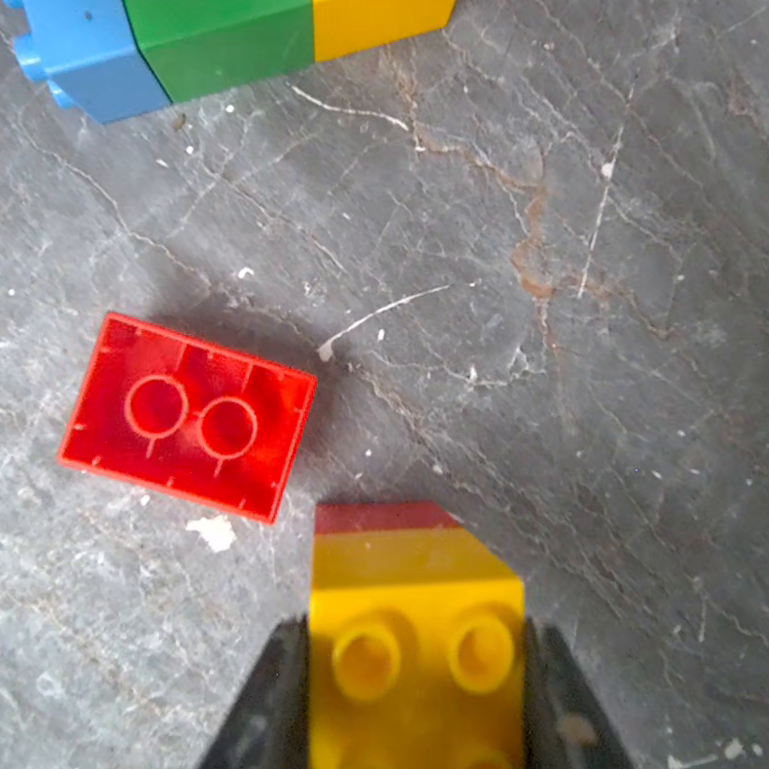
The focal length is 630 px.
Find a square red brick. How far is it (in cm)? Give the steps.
Position in the image: (189, 415)
Edges: (82, 385), (294, 453)
Size in the image = sqrt((294 - 82)^2 + (453 - 385)^2) = 223 px
Real size ≈ 4.7 cm
Distance = focal length * real size / size in the image = 630 * 4.7 / 223 = 13.3 cm
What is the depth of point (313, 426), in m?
0.16
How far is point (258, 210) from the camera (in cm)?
16.3
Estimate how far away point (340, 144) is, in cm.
16.7
